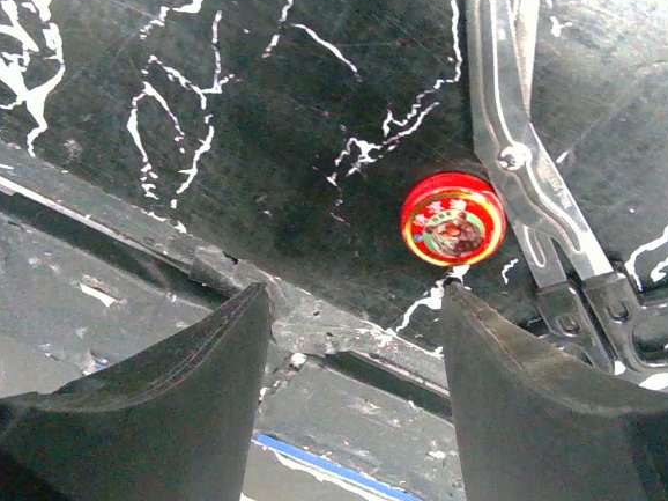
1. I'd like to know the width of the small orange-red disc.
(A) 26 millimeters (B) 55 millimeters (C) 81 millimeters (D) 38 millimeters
A
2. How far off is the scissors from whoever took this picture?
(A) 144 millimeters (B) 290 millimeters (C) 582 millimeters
A
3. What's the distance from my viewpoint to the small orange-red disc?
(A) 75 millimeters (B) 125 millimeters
B
